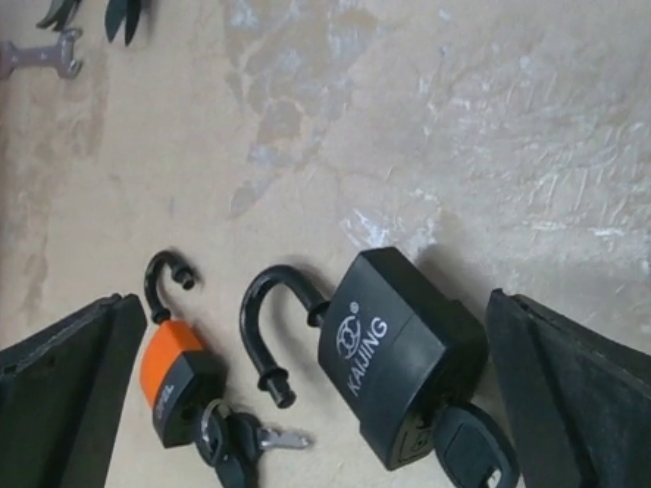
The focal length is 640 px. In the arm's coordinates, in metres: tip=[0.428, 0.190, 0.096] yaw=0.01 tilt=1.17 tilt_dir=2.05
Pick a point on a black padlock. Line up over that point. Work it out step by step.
Black padlock: pixel (403, 338)
Going straight down, the gripper lands at: (499, 290)
Offset right in the image ≈ -0.015 m
Offset up in the image ≈ -0.014 m
Image right, in the arm's axes = (cos(yaw), sin(yaw)) = (cos(0.01), sin(0.01)) = (1.000, 0.010)
Image up, in the arm's axes = (-sin(yaw), cos(yaw)) = (-0.010, 1.000)
Move = offset right * image right + offset up * image up = -0.015 * (1.000, 0.010) + (-0.014) * (-0.010, 1.000) = (-0.015, -0.014) m
New position = tip + move = (0.428, 0.190) + (-0.015, -0.014) = (0.413, 0.176) m
Distance to move = sqrt((-0.015)^2 + (-0.014)^2) = 0.021 m
Lined up to begin with (within 0.02 m)? 0.021 >= 0.02, so no
